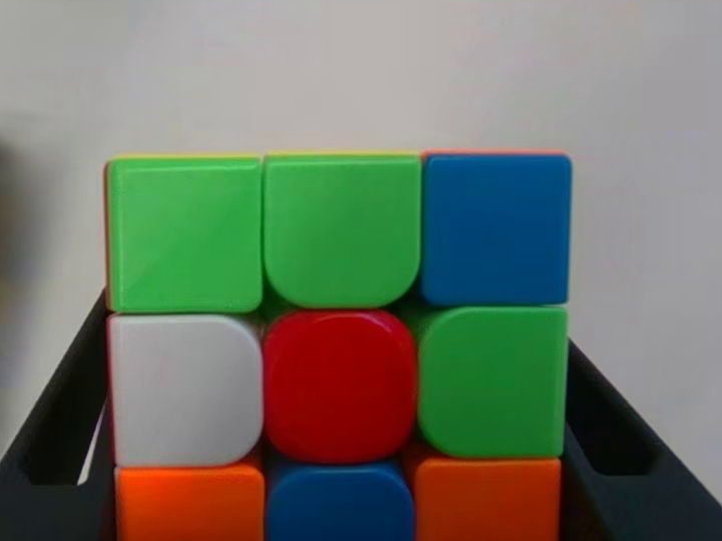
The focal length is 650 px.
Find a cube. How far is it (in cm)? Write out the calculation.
Position in the image: (340, 378)
Edges: (339, 310), (339, 463)
Span in pixels = 463 - 310 = 153 px
Actual span ≈ 2.0 cm
Distance from the camera = focal length · actual span / span in pixels = 650 · 2.0 / 153 = 8.5 cm
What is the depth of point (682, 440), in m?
0.182
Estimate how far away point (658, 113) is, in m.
0.184
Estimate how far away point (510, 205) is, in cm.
7.9
